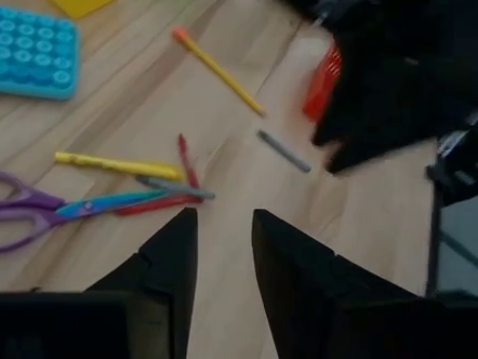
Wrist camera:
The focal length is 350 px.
Q: Is it correct to say that the scissors seen at <37, 207> sits farther from the camera than the pencil seen at <181, 36>?
A: yes B: no
A: B
Q: Towing the pencil seen at <181, 36> and the scissors seen at <37, 207> away from the lens together, is the pencil seen at <181, 36> the trailing one?
A: no B: yes
A: A
Q: To tow the scissors seen at <37, 207> further from the centre of the photo, which side of it should the rope be tied to, left or right?
A: left B: right
A: A
Q: If you slide a card upward over the picture from the bottom, which of the pencil seen at <181, 36> or the scissors seen at <37, 207> disappears sooner?
A: the pencil B: the scissors
A: B
Q: If I push the scissors seen at <37, 207> from its right side, will it move toward the centre or away from the centre of the photo?
A: toward the centre B: away from the centre
A: B
